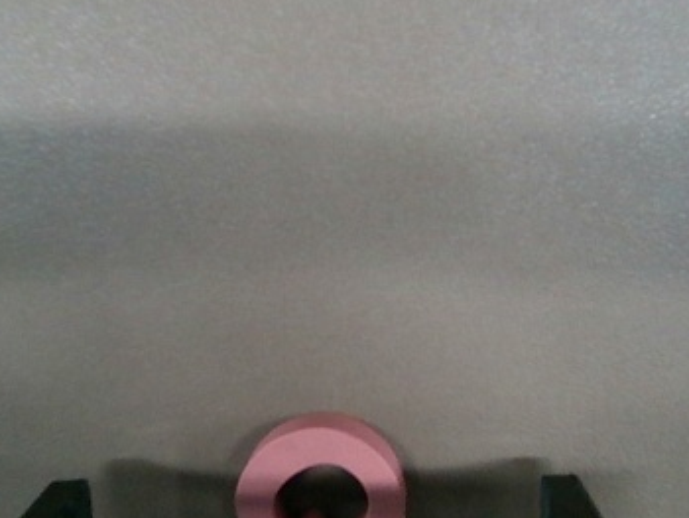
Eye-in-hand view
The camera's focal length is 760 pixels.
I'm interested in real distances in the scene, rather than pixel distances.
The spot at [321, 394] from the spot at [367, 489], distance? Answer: 2.0 centimeters
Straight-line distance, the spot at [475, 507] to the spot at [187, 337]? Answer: 6.6 centimeters
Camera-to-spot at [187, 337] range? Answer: 15.3 centimeters
